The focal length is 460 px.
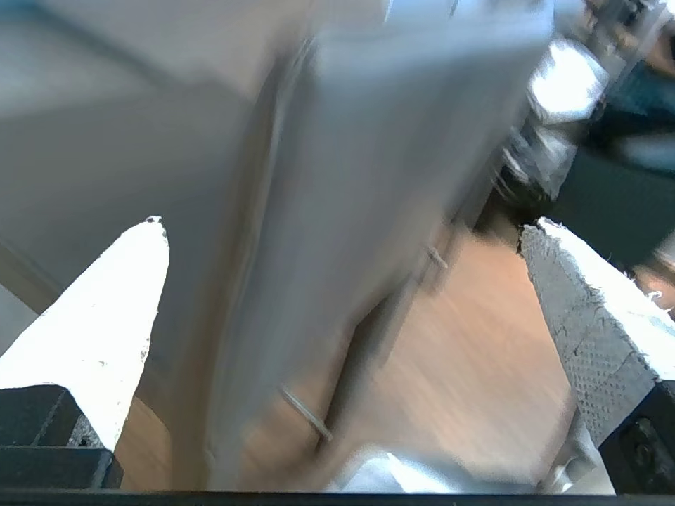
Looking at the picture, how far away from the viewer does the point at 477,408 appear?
1.15 metres

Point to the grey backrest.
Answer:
[361, 176]

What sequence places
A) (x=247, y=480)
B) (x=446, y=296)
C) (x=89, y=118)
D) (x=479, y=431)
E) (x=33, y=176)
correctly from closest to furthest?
(x=33, y=176) < (x=89, y=118) < (x=247, y=480) < (x=479, y=431) < (x=446, y=296)

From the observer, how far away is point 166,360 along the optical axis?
0.967 feet

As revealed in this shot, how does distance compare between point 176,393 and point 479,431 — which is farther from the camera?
point 479,431

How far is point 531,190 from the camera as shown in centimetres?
163.0

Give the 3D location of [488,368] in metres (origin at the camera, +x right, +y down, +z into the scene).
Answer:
(0.410, 0.316, 1.266)

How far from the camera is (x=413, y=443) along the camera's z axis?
103.1cm

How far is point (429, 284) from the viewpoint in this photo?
148.3 cm

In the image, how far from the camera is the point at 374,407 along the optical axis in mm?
1058

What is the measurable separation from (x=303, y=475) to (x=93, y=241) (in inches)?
27.52

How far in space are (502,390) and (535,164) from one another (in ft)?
2.67

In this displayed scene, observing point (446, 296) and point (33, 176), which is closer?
point (33, 176)

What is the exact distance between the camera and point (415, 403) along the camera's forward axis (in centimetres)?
111.2

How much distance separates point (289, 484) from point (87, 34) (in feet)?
6.95

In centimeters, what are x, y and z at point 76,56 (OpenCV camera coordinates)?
(-119.4, -90.2, 199.9)

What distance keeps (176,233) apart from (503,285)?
4.510 feet

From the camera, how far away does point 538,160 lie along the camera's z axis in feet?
5.28
